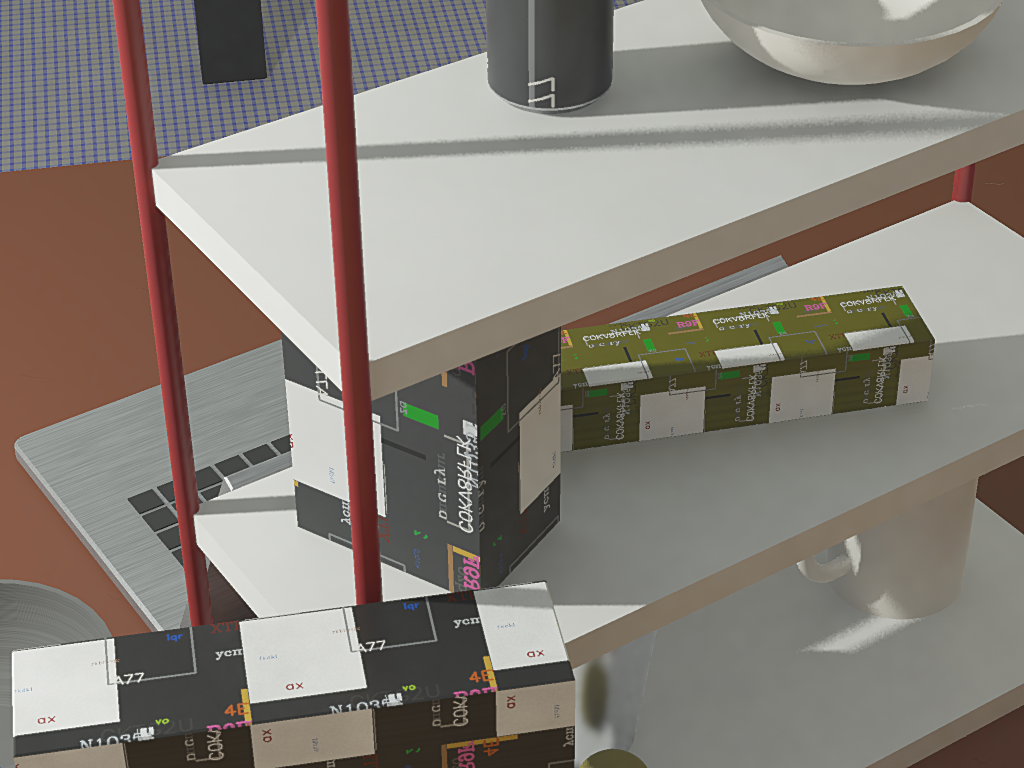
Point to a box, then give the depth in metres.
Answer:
(742, 367), 1.071 metres

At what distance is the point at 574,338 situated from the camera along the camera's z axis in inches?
42.81

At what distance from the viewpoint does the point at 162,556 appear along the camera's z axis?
130.9 centimetres

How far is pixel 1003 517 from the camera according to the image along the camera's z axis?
1.348 meters

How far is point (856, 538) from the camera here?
48.61 inches

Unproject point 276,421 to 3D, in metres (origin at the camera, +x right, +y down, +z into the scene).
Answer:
(-0.143, 0.023, 1.408)

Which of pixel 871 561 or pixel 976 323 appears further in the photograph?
pixel 871 561

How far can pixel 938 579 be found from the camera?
1.242 m

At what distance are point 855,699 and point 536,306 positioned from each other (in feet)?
1.406

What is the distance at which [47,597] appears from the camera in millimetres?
1227

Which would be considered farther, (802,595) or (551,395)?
(802,595)

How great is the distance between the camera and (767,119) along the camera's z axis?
3.157ft

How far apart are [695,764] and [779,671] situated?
0.271 ft

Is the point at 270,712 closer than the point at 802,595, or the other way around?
the point at 270,712

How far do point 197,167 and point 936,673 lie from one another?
51.2 cm

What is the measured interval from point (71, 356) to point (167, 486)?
169mm

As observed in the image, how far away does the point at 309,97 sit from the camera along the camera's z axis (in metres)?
3.581

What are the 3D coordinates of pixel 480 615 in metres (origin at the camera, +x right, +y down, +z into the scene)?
(-0.012, 0.088, 0.878)
